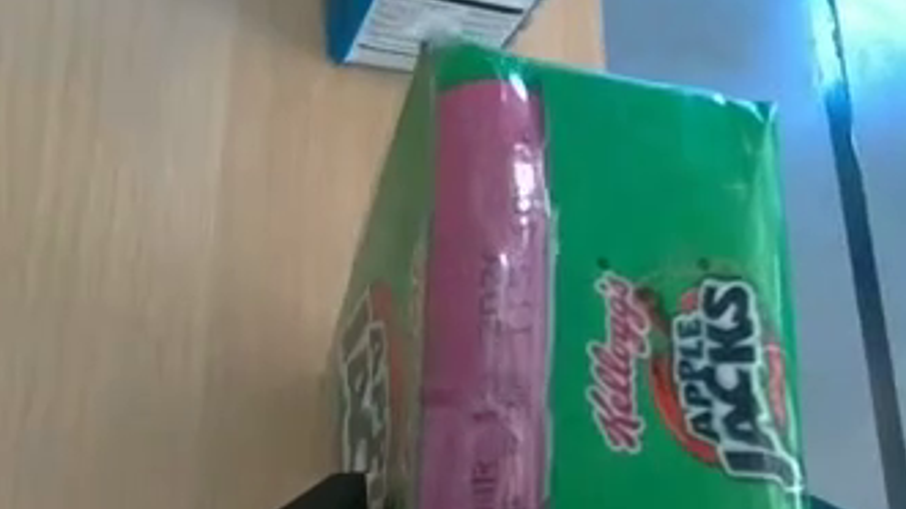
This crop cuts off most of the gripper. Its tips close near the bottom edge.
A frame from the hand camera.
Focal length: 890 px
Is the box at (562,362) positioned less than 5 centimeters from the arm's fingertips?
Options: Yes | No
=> Yes
